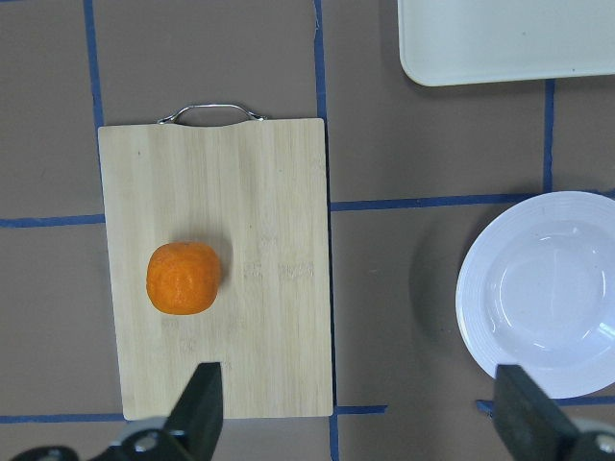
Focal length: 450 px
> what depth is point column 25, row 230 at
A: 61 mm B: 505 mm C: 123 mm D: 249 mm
B
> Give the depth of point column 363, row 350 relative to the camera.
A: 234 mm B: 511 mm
B
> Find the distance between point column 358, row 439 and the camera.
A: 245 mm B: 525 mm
B
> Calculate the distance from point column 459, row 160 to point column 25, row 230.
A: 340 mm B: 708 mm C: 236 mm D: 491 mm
D
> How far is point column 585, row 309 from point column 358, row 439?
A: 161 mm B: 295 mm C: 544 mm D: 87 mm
B
